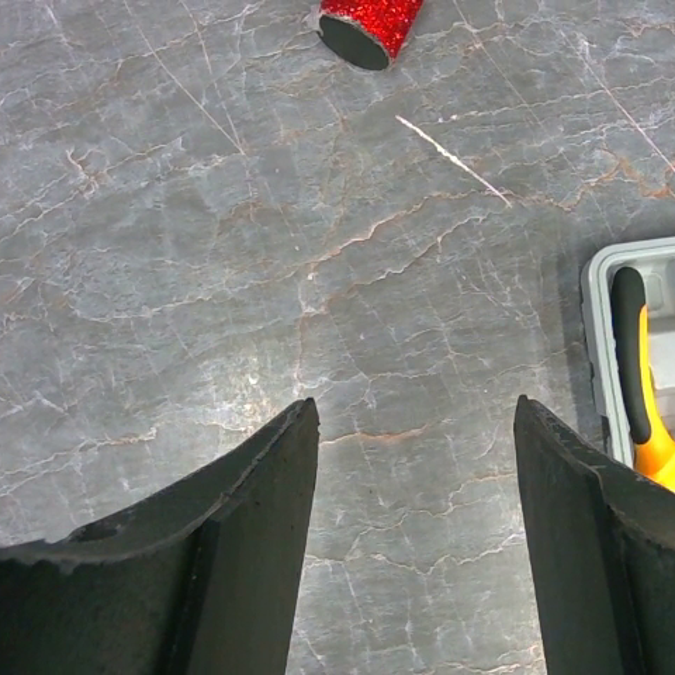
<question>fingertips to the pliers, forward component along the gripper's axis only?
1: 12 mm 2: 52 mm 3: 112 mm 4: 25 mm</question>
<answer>2</answer>
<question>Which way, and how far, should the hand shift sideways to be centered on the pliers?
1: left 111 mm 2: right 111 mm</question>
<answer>2</answer>
